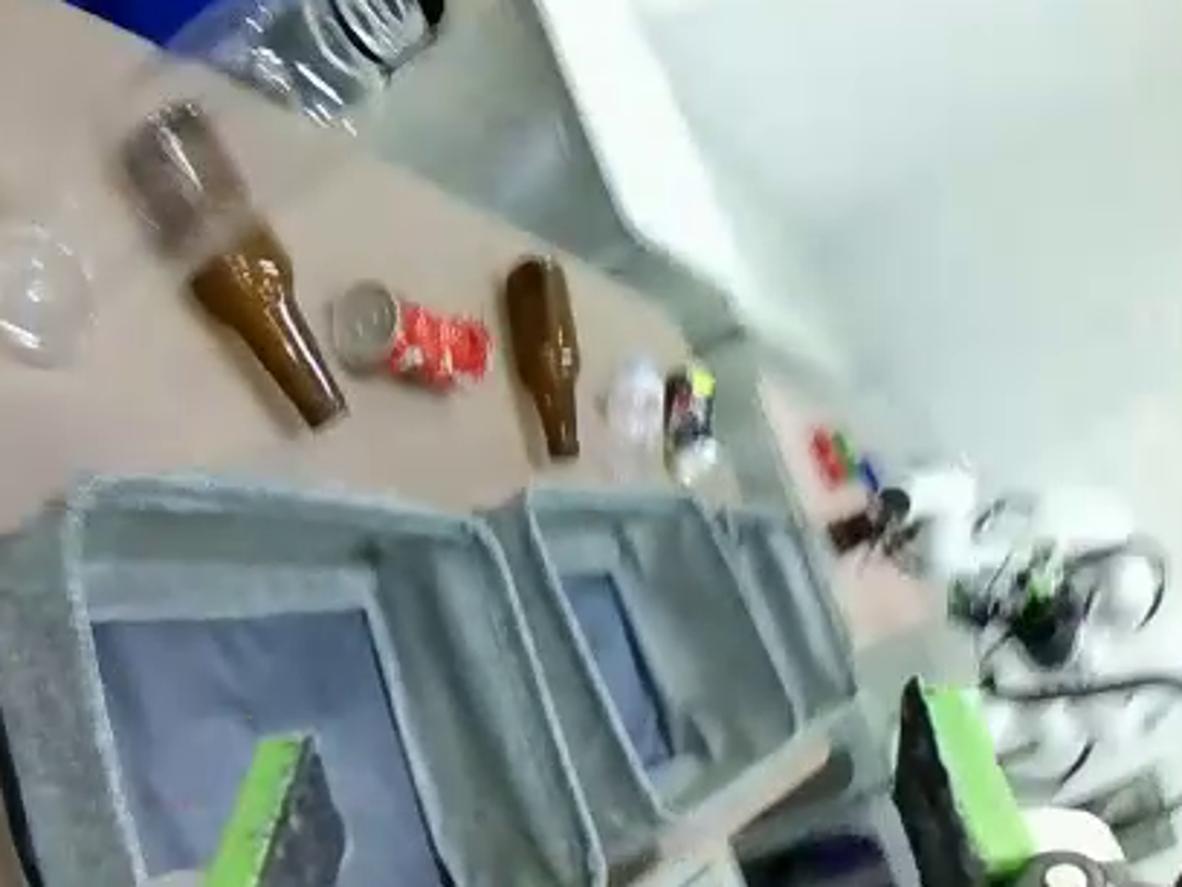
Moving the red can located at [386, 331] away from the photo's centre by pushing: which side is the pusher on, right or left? right
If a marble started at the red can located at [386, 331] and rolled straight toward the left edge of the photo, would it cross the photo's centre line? no
